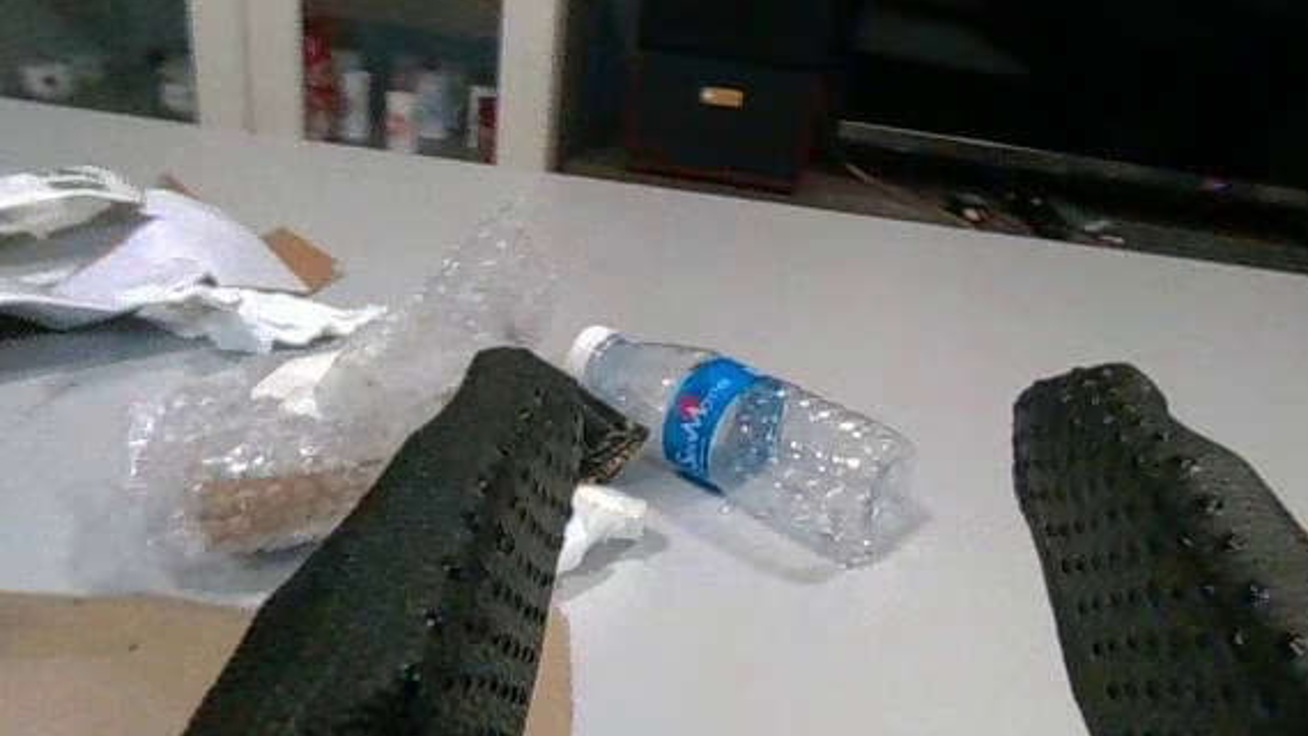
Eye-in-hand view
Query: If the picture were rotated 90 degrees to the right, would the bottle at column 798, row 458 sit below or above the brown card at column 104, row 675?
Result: Below
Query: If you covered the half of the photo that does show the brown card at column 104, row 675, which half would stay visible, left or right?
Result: Right
